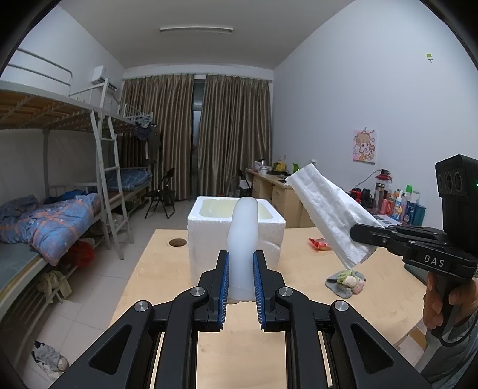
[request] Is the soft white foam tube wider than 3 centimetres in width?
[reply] no
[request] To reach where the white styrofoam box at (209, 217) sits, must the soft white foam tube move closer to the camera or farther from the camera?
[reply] farther
